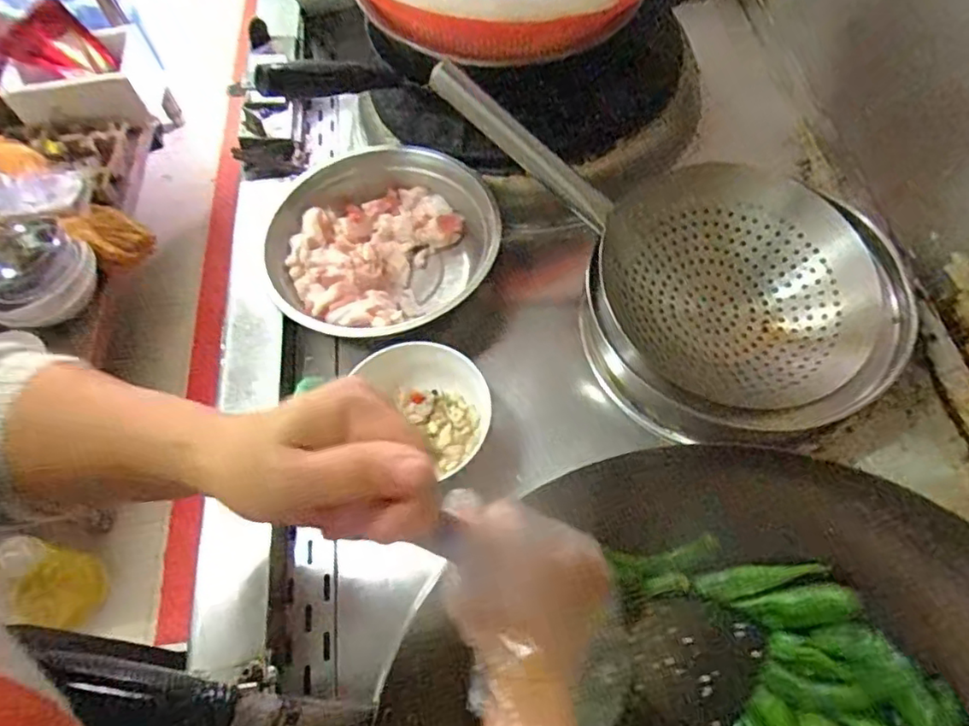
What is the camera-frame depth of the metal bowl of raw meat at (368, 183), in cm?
71.8
